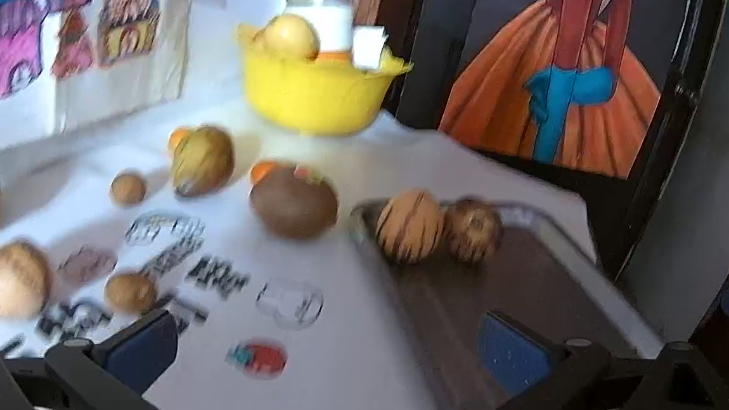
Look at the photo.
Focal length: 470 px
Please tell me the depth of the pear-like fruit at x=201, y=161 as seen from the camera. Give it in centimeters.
Maybe 35.8 cm.
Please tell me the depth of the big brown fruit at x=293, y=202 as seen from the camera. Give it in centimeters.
Maybe 33.3 cm.
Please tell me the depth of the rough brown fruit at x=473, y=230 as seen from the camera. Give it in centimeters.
Maybe 34.5 cm.
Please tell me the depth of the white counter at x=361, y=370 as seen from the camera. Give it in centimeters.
Maybe 24.8 cm.
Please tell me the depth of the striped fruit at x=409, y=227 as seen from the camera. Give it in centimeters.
Maybe 33.5 cm.
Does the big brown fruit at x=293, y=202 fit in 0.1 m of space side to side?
yep
